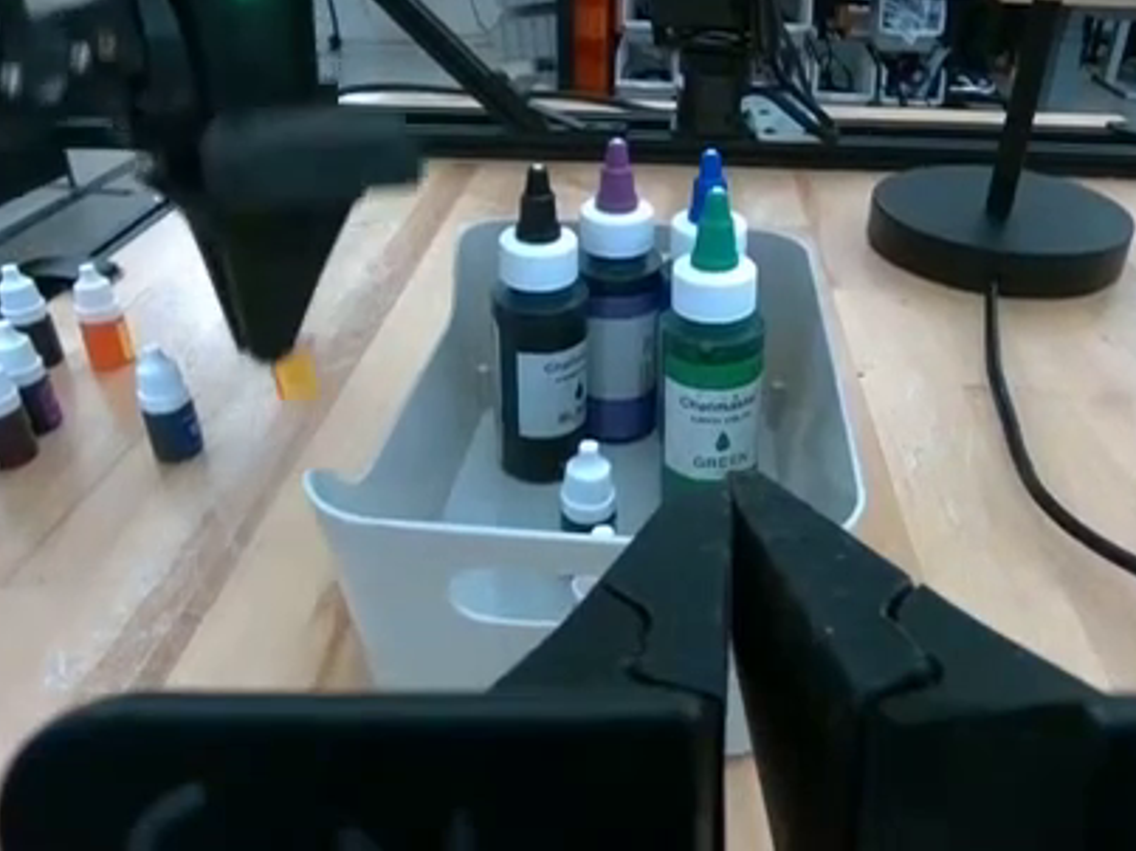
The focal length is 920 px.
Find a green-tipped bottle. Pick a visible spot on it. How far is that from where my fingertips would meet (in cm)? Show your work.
Where the fingertips would meet: at (726, 504), depth ~ 10.9 cm
Green-tipped bottle: at (708, 319), depth ~ 29.1 cm
Forward = object depth - fingertip depth = 29.1 - 10.9 = 18.2 cm
Right of the fingertips ~ 1.2 cm
Down from the fingertips ~ -2.7 cm
Total distance = sqrt(forward**2 + right**2 + down**2) = sqrt(18.2**2 + 1.2**2 + (-2.7)**2) = 18.4 cm
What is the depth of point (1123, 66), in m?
3.470
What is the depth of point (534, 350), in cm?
32.1
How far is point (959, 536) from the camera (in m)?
0.334
